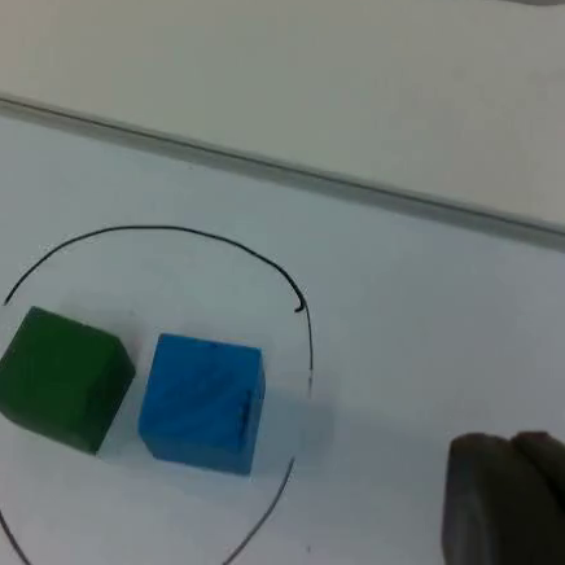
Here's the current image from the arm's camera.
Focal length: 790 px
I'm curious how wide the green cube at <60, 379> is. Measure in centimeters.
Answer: approximately 6 cm
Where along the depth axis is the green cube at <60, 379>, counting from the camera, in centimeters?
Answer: approximately 37 cm
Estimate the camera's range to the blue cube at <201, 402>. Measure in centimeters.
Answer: approximately 35 cm
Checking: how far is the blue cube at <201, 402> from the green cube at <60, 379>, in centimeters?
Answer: approximately 7 cm
